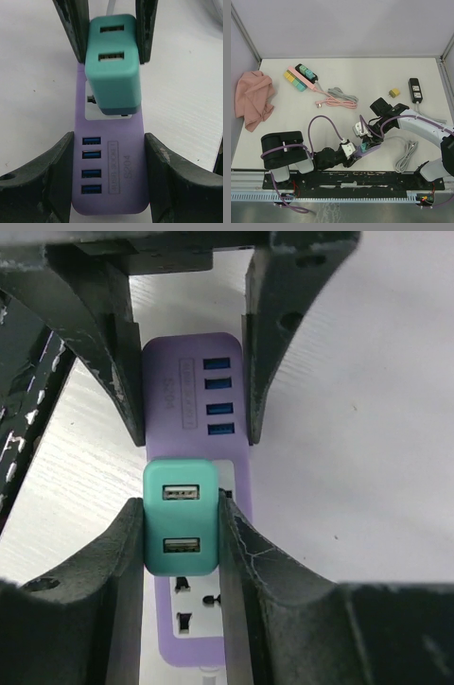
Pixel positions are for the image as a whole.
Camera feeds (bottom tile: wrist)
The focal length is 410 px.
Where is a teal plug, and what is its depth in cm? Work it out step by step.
Pixel: (181, 529)
Edge pixels: (181, 459), (181, 576)
Span in the image = 576 - 459 = 117 px
Actual span: about 3.9 cm
Depth = focal length * actual span / span in the image = 410 * 3.9 / 117 = 13.7 cm
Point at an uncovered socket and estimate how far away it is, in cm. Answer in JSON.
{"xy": [197, 609], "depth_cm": 18.8}
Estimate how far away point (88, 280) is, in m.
0.128
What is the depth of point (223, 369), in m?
0.192
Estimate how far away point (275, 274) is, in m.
0.109
